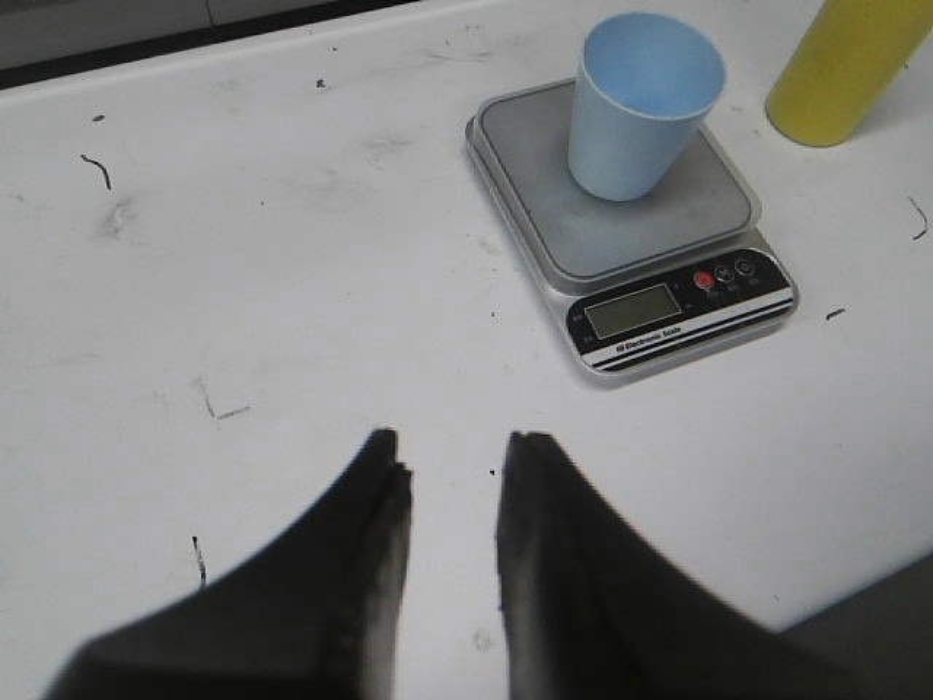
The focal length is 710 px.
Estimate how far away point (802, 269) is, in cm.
46.2
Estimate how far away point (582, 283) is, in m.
0.40
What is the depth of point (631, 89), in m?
0.42
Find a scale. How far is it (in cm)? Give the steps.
Pixel: (659, 280)
Opposite edges: (529, 267), (732, 164)
Apparent size = √((732 − 529)² + (267 − 164)²) = 228 px
Physical size ≈ 14.8 cm
Depth = focal length × physical size / apparent size = 710 × 14.8 / 228 = 46.1 cm
